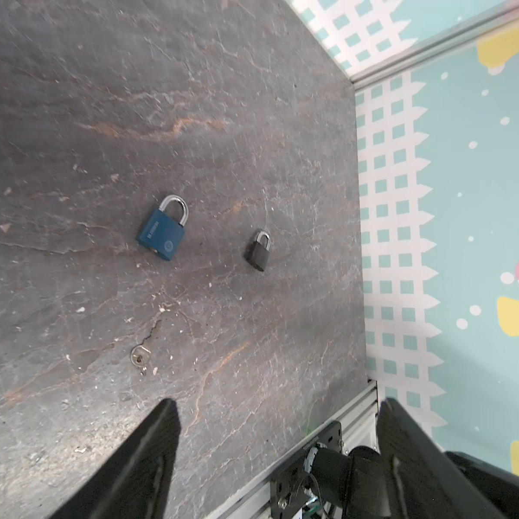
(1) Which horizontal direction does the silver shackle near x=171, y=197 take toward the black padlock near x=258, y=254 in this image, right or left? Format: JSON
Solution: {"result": "right"}
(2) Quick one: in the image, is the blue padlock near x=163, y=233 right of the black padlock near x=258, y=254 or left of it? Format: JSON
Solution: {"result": "left"}
